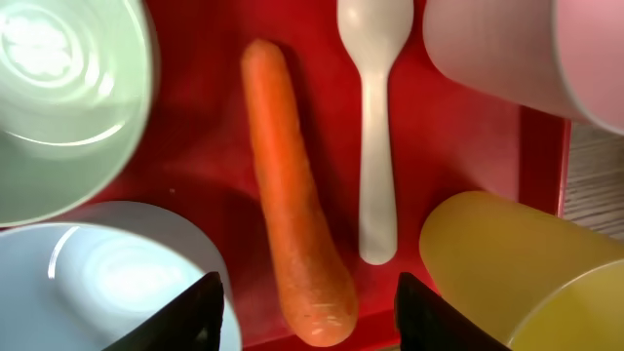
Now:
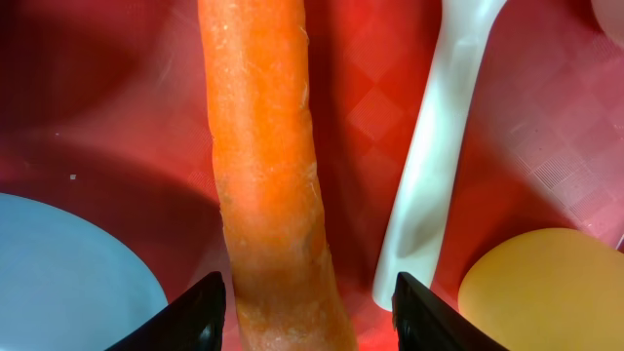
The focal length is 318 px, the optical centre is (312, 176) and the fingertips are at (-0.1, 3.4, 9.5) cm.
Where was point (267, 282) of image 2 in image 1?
[289, 226]
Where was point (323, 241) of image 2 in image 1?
[318, 204]
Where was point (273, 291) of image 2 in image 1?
[293, 231]
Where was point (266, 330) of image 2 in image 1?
[292, 258]
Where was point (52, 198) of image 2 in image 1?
[161, 203]
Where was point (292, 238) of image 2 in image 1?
[299, 199]
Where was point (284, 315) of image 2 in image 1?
[301, 248]
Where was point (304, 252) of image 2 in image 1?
[307, 208]
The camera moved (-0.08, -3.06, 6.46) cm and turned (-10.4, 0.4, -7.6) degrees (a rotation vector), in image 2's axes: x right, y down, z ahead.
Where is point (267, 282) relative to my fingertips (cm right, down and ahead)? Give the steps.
Same point in image 1: (289, 226)
Lens distortion: small
Corrected for the turn = (289, 226) rotated by (10.4, -0.4, 7.6) degrees = (284, 164)
Parallax in y = 164 - 282 = -118 px
Pixels from centre = 164 - 176 = -12 px
Depth = (focal length * move down - pixels from centre * move ahead) / parallax = (318 * (-3.06) - (-12) * 6.46) / (-118) = (-973.08 - (-77.52)) / (-118) = -895.56 / (-118) = 7.6 cm
Right of the camera = (x - centre x) * depth / focal length = (267 - 312) * 7.6 / 318 = -1.1 cm
Down from the camera = (y - centre y) * depth / focal length = (282 - 176) * 7.6 / 318 = 2.5 cm
Offset = (right, down, depth) - fingertips = (-1.1, 2.5, 7.6) - (-0.1, 3.4, 9.5) = (-1.0, -0.9, -1.9) cm
Between the fingers? maybe
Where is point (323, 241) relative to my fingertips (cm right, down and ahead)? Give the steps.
Same point in image 1: (318, 204)
Lens distortion: small
Corrected for the turn = (318, 204) rotated by (10.4, -0.4, 7.6) degrees = (316, 147)
Parallax in y = 147 - 241 = -94 px
Pixels from centre = 147 - 176 = -29 px
Depth = (focal length * move down - pixels from centre * move ahead) / parallax = (318 * (-3.06) - (-29) * 6.46) / (-94) = (-973.08 - (-187.34)) / (-94) = -785.74 / (-94) = 8.4 cm
Right of the camera = (x - centre x) * depth / focal length = (323 - 312) * 8.4 / 318 = 0.3 cm
Down from the camera = (y - centre y) * depth / focal length = (241 - 176) * 8.4 / 318 = 1.7 cm
Offset = (right, down, depth) - fingertips = (0.3, 1.7, 8.4) - (-0.1, 3.4, 9.5) = (0.4, -1.7, -1.1) cm
Between the fingers? no
